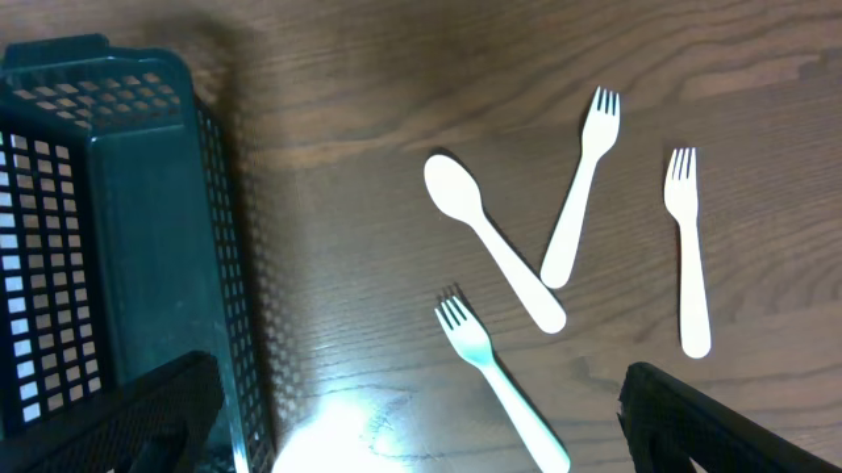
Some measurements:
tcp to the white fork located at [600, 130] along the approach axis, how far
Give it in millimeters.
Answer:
roughly 255 mm
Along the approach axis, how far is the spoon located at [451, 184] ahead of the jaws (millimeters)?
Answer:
roughly 231 mm
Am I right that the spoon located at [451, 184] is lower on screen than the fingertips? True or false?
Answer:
false
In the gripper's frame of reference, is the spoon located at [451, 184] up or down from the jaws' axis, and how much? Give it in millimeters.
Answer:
26 mm down
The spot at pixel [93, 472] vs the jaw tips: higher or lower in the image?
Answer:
lower
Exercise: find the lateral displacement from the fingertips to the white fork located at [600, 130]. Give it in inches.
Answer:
5.4 in to the right
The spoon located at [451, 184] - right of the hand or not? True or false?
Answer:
true
